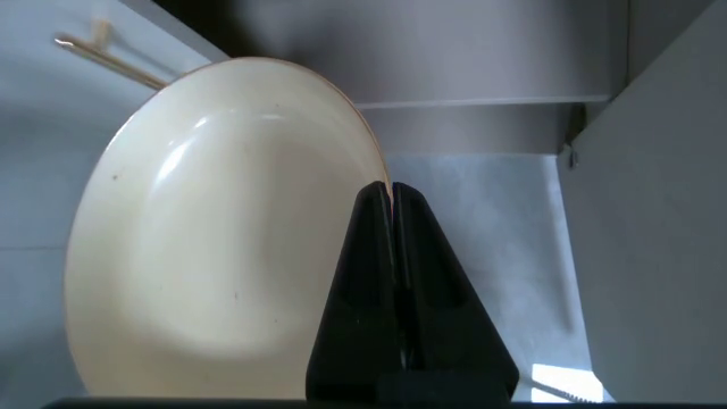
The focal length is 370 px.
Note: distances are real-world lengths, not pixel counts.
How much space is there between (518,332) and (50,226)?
95.7 centimetres

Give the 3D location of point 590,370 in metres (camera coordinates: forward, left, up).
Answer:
(0.790, -0.488, -0.357)

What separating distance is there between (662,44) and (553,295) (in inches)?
24.17

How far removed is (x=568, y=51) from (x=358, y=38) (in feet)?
0.89

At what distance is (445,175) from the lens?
34.88 inches

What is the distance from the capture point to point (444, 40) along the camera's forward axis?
489 mm

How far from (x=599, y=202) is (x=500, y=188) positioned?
0.34 meters

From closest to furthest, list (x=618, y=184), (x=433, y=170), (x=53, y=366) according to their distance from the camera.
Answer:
(x=618, y=184) → (x=53, y=366) → (x=433, y=170)

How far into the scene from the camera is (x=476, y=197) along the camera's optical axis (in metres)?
0.87

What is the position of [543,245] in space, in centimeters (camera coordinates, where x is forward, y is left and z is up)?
(82.4, -40.2, -9.1)

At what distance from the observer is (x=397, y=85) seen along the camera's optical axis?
510 mm

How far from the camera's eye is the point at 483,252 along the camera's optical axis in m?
0.86

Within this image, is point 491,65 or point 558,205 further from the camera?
point 558,205

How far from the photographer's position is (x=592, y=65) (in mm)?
435

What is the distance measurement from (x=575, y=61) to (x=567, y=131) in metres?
0.23

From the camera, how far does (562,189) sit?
69.8cm

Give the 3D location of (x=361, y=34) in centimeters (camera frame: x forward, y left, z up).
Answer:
(51.9, 0.2, 24.1)

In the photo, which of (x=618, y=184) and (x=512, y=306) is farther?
(x=512, y=306)

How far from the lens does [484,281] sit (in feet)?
2.81

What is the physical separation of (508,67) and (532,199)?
44.7cm

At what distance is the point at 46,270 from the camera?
0.64m

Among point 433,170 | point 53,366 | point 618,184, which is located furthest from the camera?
point 433,170

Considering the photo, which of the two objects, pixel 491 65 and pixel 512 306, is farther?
pixel 512 306
